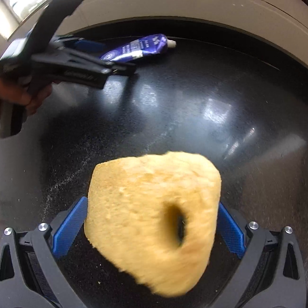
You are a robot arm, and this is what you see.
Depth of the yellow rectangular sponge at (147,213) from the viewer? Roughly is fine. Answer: 8 centimetres.
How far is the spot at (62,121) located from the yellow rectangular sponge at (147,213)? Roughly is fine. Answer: 18 centimetres.
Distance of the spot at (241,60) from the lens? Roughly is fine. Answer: 17 centimetres.
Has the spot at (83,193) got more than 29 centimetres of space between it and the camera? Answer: No.
